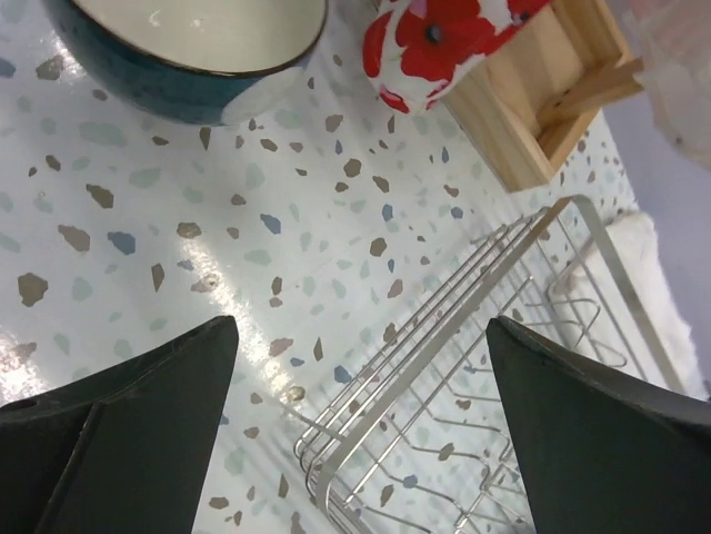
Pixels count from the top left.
Prompt: Estimate the distance from the camera to the spot at pixel (347, 516). A rough figure will do.
Response: It's roughly 35 cm from the lens.

Prompt: Estimate the distance from the camera to the spot at pixel (111, 346). A rough figure will do.
Response: It's roughly 28 cm from the lens.

Prompt: Estimate the distance from the camera to the spot at pixel (241, 65). A rough figure will do.
Response: It's roughly 23 cm from the lens.

Prompt: Estimate the distance from the camera to the spot at pixel (43, 399). A rough figure will do.
Response: It's roughly 8 cm from the lens.

